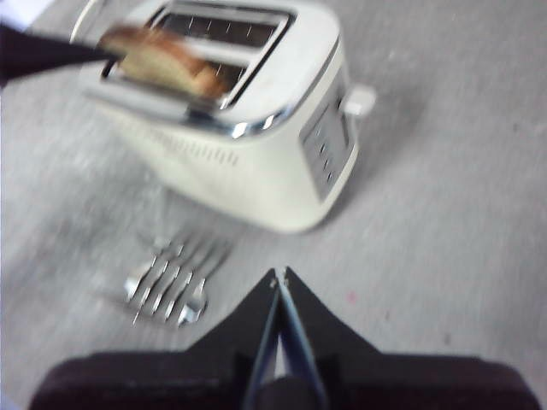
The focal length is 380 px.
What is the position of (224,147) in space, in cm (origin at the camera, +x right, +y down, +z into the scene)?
(-4.5, -4.6, 31.2)

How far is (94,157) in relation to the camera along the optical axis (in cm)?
60.5

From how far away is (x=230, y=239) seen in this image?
0.461 metres

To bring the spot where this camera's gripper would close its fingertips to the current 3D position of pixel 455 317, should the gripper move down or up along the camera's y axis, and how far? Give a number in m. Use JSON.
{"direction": "down", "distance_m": 0.074}

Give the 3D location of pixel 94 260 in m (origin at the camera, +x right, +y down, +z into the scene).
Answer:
(-0.239, 0.074, 0.498)

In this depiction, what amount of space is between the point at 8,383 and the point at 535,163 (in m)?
0.634

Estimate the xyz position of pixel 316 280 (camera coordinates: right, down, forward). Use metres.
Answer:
(0.038, 0.081, 0.407)

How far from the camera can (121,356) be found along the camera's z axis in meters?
0.058

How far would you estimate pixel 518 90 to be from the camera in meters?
0.464

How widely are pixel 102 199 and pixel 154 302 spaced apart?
0.196 m

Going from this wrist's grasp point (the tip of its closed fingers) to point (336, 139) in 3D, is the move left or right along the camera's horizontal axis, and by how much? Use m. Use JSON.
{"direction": "right", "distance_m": 0.052}

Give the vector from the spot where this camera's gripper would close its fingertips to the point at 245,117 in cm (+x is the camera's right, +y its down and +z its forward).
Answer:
(-2.7, -9.5, 17.0)

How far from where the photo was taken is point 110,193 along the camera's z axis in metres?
0.554

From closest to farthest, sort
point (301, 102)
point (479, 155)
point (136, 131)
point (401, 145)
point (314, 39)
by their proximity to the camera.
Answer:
point (301, 102) < point (314, 39) < point (136, 131) < point (479, 155) < point (401, 145)

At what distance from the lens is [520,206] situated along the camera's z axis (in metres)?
0.391

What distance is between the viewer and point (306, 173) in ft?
1.145

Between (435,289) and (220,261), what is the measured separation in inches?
9.13

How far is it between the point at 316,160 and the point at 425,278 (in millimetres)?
159

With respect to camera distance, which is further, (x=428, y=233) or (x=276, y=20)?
(x=428, y=233)

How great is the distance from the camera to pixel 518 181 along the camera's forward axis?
1.331 feet

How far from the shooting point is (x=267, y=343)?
90 mm

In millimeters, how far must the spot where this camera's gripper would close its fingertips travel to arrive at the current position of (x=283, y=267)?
304

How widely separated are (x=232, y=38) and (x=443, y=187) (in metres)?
0.269

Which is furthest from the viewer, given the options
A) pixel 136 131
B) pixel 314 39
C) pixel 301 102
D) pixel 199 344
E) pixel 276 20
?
pixel 136 131

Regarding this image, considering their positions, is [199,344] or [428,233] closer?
[199,344]

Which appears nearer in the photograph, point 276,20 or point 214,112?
point 214,112

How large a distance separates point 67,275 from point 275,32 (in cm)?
39.5
